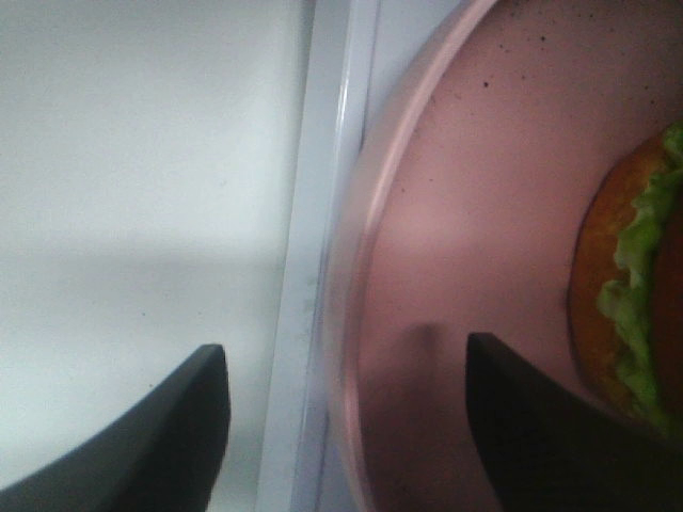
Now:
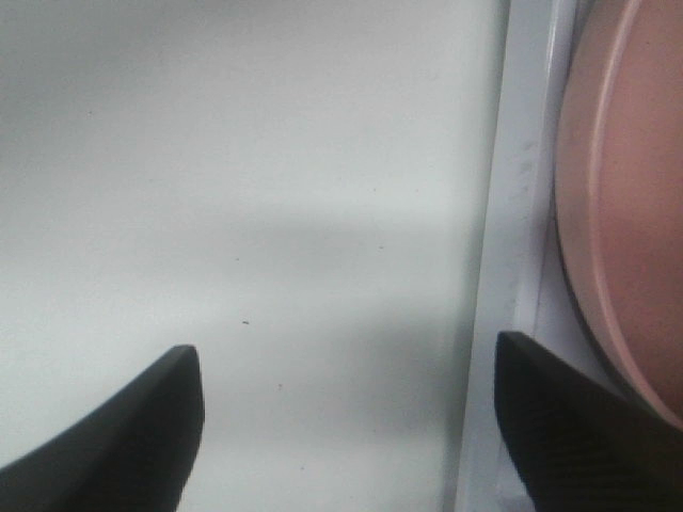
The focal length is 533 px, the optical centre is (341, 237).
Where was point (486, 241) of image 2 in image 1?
[273, 381]
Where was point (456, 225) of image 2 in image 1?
[247, 353]
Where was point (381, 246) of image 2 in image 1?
[150, 383]
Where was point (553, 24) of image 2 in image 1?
[332, 154]
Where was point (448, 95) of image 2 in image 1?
[239, 206]
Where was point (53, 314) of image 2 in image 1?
out of view
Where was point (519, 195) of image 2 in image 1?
[301, 339]
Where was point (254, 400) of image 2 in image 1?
out of view
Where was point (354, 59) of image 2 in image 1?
[119, 159]
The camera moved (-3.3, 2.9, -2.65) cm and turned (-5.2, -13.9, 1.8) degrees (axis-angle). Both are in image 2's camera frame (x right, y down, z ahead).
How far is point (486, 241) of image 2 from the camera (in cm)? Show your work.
Match in image 1: (273, 381)
Lens distortion: small
Corrected for the turn = (273, 381) rotated by (5.2, 13.9, -1.8) degrees = (407, 330)
Shift in y = 330 − 241 = 89 px
Pixels from centre = 330 − 237 = 93 px
Depth = (focal length × move down − pixels from centre × move ahead) / shift = (533 × 2.9 − 93 × (-2.65)) / 89 = (1545.7 − (-246.45)) / 89 = 1792.15 / 89 = 20.1 cm
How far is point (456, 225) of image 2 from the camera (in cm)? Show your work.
Match in image 1: (247, 353)
Lens distortion: small
Corrected for the turn = (247, 353) rotated by (5.2, 13.9, -1.8) degrees = (381, 303)
Shift in y = 303 − 225 = 78 px
Pixels from centre = 303 − 237 = 66 px
Depth = (focal length × move down − pixels from centre × move ahead) / shift = (533 × 2.9 − 66 × (-2.65)) / 78 = (1545.7 − (-174.9)) / 78 = 1720.6 / 78 = 22.1 cm
